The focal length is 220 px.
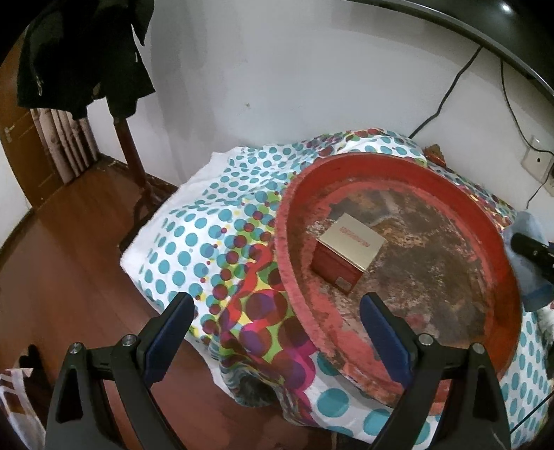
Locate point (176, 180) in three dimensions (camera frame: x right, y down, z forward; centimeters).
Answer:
(-54.4, -24.3, 106.6)

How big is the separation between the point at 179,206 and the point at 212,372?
49.5 centimetres

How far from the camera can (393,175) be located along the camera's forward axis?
29.9cm

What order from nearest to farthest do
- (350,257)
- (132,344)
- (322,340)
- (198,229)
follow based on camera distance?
(132,344) → (322,340) → (350,257) → (198,229)

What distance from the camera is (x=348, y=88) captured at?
15.86 inches

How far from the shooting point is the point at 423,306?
6.49 inches

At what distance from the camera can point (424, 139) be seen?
37.8 centimetres

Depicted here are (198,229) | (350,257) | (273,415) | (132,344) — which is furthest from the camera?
(273,415)

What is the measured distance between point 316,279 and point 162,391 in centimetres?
81.6

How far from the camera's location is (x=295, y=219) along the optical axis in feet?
0.764

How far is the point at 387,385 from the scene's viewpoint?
0.385 ft

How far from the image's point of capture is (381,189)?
0.286m

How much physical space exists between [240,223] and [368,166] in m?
0.228

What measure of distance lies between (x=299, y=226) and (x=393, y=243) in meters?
0.110

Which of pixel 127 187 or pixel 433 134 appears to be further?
pixel 127 187

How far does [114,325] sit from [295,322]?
95.9 cm

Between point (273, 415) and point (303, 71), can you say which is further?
point (273, 415)

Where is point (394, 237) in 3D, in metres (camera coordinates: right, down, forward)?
(0.136, 0.014, 0.224)

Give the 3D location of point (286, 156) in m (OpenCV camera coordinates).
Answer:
(0.025, -0.183, 0.557)

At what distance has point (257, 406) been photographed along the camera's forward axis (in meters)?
0.465

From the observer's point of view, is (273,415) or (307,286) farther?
(273,415)

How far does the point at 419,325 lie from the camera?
15.2 cm
